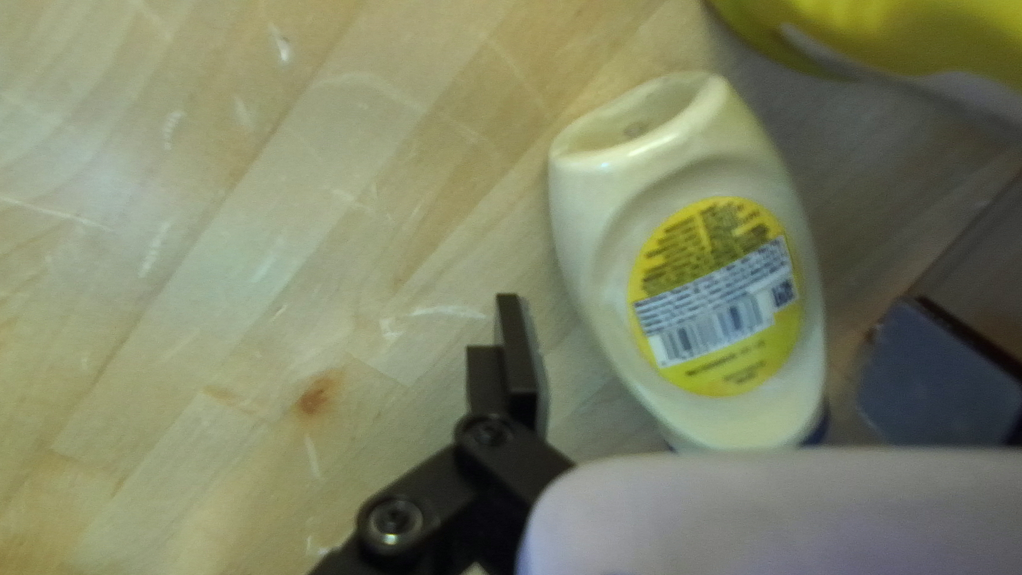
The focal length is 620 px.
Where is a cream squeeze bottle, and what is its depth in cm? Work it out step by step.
Position in the image: (605, 226)
Endpoints: (587, 321), (808, 226)
Span in pixels = √((808 - 587)² + (321 - 226)²) = 241 px
Physical span ≈ 5.9 cm
Depth = focal length × physical span / span in pixels = 620 × 5.9 / 241 = 15.2 cm
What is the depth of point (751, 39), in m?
0.156
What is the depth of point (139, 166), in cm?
16.6
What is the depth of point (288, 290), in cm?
19.1
